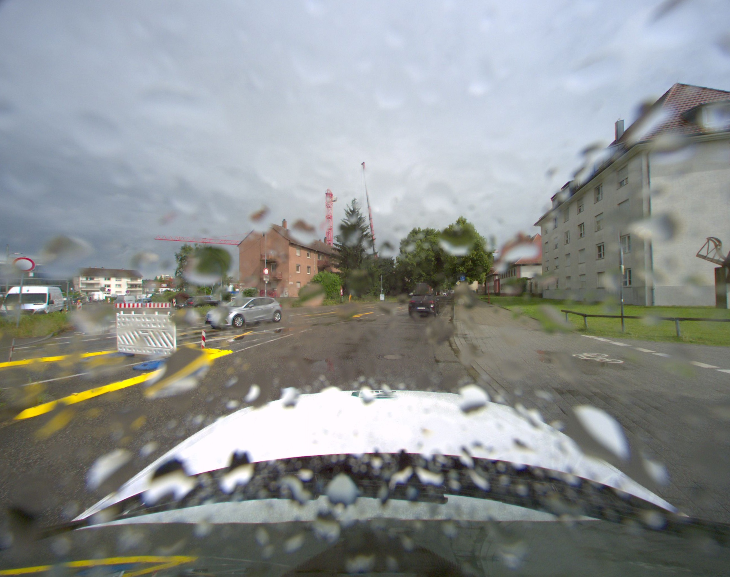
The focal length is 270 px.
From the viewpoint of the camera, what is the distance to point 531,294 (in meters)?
48.6

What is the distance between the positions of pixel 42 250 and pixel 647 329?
2333 cm

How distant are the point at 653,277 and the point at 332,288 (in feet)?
118

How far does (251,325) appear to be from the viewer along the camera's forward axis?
44.5 ft

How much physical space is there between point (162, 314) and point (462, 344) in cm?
805

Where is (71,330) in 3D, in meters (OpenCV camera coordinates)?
(-14.74, 2.12, 13.49)

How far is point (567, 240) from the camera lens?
110 ft

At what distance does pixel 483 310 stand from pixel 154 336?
21.8 m

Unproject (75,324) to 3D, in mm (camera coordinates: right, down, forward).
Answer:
(-16341, 2034, 15140)

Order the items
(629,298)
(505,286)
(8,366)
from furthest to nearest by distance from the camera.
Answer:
(505,286)
(629,298)
(8,366)

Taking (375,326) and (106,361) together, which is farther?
(375,326)

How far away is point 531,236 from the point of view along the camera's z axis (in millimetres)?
66257

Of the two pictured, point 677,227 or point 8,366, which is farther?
point 677,227

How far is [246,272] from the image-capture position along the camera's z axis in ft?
144

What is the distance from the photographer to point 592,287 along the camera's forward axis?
27.3m

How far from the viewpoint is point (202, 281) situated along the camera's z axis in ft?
197

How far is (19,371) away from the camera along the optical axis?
18.3ft

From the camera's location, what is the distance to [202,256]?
6086cm

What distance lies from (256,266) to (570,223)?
142 feet

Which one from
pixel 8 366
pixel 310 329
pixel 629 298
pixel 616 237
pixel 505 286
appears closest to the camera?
pixel 8 366

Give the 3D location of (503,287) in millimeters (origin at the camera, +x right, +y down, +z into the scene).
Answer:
(37631, 288, 77255)

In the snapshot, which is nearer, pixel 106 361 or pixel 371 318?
pixel 106 361

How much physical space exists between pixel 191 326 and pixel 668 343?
12905 millimetres
